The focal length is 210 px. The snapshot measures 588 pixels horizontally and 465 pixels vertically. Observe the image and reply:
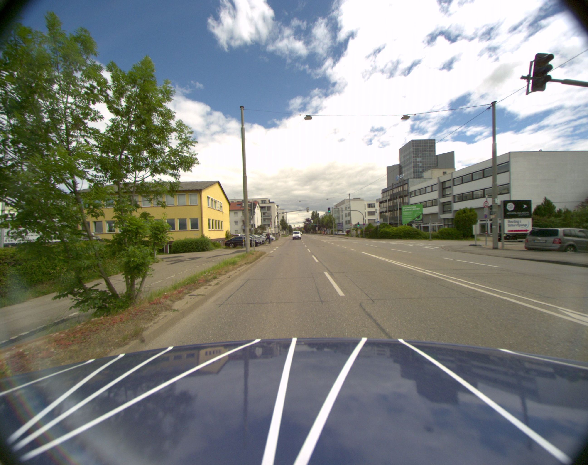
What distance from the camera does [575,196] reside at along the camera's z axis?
33.5 m

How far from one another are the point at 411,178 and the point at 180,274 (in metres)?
64.2

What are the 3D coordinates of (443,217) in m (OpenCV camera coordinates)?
(34.10, -3.92, 47.54)

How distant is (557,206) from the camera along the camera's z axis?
33.4 m

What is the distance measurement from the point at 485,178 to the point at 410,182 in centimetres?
2215

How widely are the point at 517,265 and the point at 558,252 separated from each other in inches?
197

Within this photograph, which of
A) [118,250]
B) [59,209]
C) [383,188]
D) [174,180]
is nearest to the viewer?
[59,209]

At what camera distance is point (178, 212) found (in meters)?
28.9

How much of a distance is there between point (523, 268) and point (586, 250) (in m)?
5.63

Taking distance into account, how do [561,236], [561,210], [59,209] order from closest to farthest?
[59,209] → [561,236] → [561,210]

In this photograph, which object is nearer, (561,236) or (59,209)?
(59,209)

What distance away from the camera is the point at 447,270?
8109 millimetres

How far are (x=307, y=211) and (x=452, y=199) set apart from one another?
103 feet

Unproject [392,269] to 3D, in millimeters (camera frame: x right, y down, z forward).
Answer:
(3966, 1418, 8446)

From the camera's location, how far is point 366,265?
9.50m

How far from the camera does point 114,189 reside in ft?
12.1

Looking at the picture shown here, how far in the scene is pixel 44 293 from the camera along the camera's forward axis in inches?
323

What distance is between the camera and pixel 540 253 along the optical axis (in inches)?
468

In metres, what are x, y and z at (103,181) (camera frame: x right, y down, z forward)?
(-3.29, -0.91, 3.55)

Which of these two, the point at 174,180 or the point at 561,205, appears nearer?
the point at 174,180

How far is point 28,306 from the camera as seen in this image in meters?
7.21

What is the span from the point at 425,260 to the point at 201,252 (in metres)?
22.2
